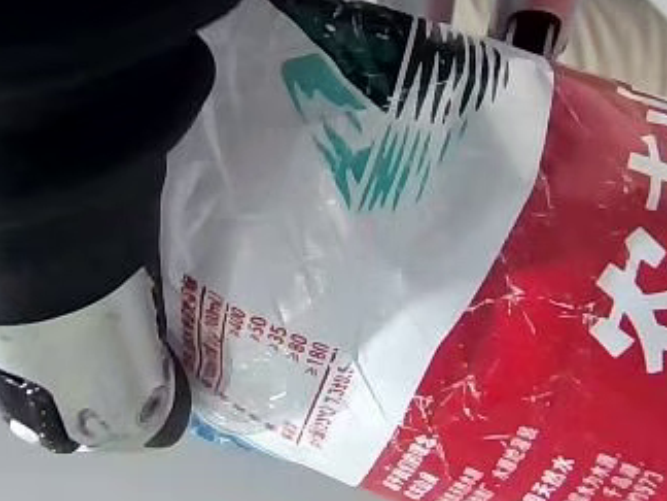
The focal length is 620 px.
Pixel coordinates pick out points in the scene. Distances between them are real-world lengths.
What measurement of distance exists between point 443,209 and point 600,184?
0.021 meters

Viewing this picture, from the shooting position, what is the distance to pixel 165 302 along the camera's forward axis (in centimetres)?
8.7

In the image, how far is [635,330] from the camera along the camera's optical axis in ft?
0.266

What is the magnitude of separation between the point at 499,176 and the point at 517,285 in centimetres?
1.5

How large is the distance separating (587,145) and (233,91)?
4.9 cm

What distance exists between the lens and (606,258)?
82mm

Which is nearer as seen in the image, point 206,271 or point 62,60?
point 62,60

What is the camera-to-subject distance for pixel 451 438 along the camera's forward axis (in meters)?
0.085

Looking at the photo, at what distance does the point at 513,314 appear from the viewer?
81 millimetres

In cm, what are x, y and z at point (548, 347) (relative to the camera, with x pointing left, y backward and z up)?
(-2.8, -8.1, -1.2)

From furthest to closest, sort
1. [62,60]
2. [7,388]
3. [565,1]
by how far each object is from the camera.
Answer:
1. [565,1]
2. [7,388]
3. [62,60]

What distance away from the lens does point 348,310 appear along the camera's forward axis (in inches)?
3.29

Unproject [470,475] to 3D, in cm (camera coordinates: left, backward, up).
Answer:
(-1.9, -8.6, -3.0)

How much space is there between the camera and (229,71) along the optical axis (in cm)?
8.3

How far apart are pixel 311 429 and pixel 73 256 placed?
0.044m

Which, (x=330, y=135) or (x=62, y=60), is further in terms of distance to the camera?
(x=330, y=135)

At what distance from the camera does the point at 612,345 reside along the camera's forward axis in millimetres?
81

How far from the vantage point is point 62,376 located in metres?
0.075

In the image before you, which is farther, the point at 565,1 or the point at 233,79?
the point at 565,1

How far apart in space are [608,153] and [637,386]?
0.031 meters

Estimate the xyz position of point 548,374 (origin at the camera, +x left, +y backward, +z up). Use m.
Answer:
(-0.028, -0.081, -0.016)

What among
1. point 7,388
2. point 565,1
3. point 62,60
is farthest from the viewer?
point 565,1
